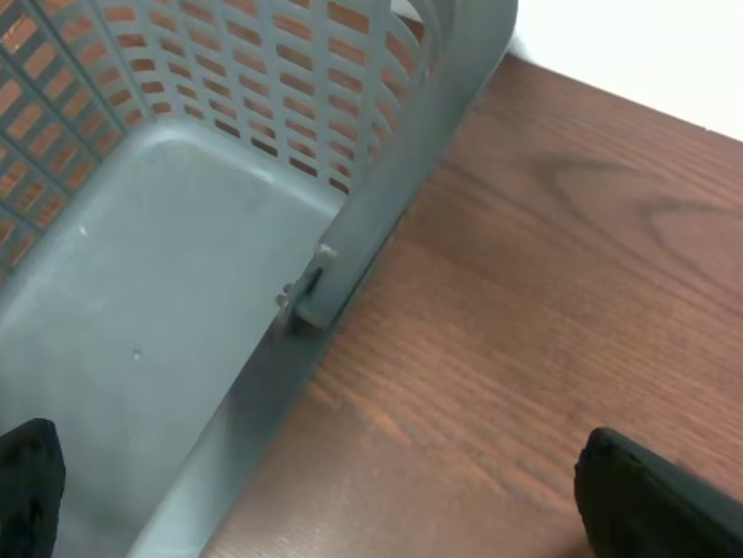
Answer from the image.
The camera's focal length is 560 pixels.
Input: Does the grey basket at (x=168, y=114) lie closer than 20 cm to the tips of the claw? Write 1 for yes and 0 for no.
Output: 0
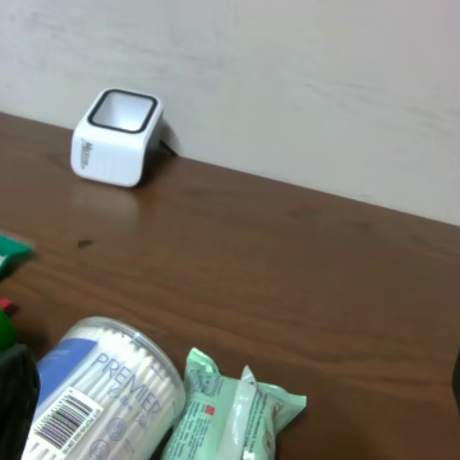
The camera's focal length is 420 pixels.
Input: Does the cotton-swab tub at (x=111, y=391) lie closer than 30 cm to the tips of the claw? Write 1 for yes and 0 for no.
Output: 1
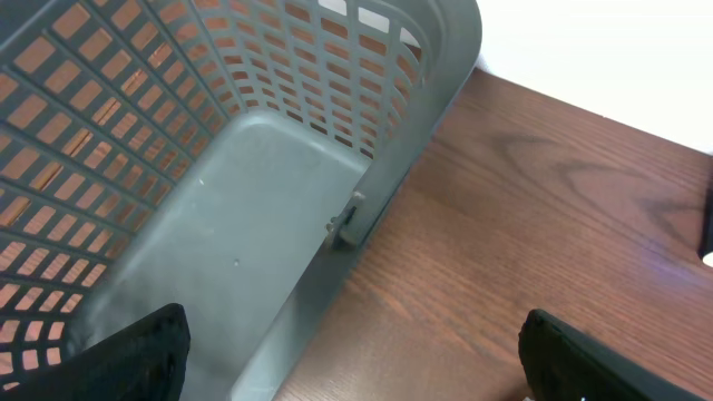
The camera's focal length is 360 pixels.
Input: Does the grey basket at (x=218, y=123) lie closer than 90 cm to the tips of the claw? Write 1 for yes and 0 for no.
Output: 1
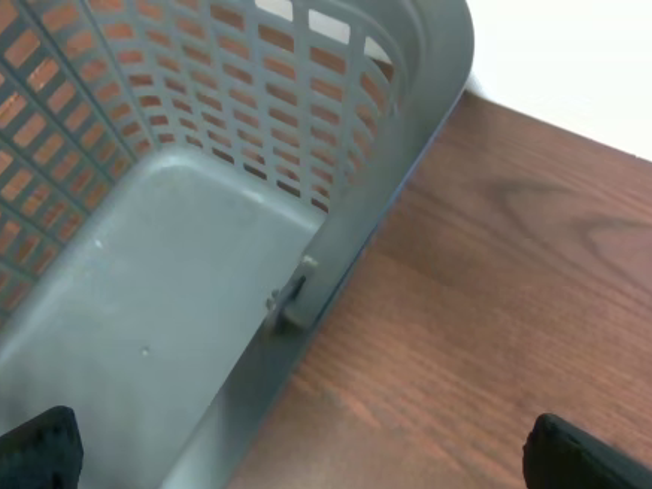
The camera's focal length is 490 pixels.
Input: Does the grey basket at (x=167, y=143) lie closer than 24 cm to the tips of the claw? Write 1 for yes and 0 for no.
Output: 0
